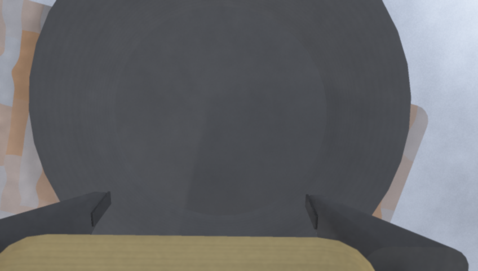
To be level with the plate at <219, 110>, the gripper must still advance 12.7 cm.
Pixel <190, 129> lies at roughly 28.5 cm from the camera.
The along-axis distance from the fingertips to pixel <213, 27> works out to 12.8 cm.
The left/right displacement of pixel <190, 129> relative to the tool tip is 2.1 cm to the left.
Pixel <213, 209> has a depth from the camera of 30.0 cm.
